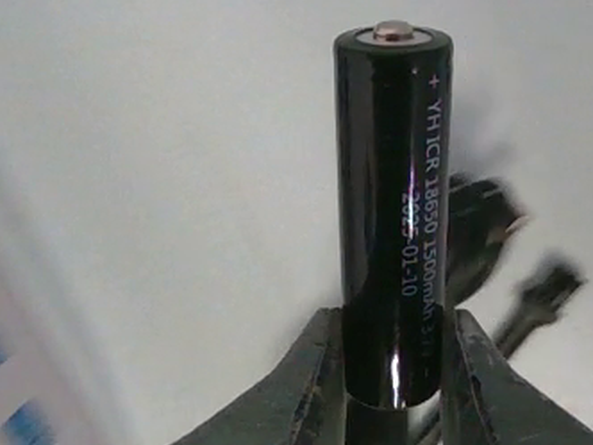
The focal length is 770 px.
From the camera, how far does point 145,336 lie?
25.4 cm

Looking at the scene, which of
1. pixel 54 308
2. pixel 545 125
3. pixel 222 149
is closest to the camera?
pixel 545 125

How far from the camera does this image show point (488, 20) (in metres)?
0.210

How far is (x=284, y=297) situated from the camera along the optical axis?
0.795ft

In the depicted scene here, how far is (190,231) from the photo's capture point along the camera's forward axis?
0.243 meters

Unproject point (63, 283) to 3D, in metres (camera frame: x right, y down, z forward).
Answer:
(-0.073, 0.019, 0.254)

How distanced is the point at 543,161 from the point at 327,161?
2.49 inches

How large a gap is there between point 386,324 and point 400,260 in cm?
1.3

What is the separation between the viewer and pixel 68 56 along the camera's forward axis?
0.236 meters

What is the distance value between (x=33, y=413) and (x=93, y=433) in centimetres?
2.7

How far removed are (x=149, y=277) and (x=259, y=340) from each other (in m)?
0.040

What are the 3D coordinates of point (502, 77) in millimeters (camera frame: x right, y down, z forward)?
(59, -41, 213)

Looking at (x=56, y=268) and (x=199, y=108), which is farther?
(x=56, y=268)

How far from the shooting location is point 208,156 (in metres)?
0.235

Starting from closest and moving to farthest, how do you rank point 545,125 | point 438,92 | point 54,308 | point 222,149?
point 438,92 < point 545,125 < point 222,149 < point 54,308

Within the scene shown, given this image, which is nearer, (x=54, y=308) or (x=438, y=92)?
(x=438, y=92)

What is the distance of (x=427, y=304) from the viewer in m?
0.127

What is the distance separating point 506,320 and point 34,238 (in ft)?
0.489

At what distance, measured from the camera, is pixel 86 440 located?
9.91 inches

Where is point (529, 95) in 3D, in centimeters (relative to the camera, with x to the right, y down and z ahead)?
(6.6, -3.6, 21.3)

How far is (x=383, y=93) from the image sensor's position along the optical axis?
0.112 m

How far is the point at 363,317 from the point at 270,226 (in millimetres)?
110
